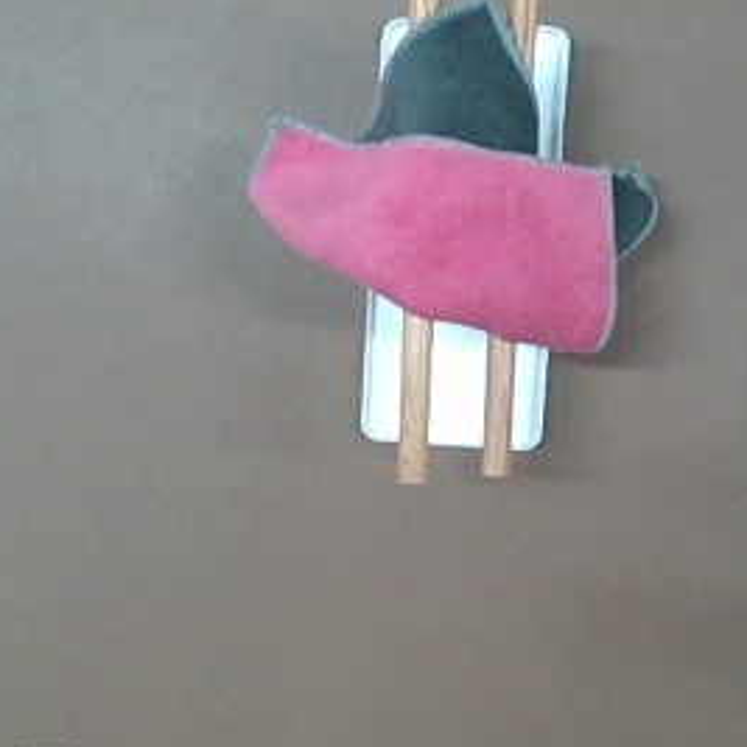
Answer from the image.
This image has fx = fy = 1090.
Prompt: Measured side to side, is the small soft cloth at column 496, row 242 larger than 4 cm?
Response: yes

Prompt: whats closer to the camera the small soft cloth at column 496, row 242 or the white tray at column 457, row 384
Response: the small soft cloth

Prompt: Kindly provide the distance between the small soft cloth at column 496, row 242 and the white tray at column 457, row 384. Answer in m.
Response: 0.15 m

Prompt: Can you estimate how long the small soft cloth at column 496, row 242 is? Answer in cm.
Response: 19 cm

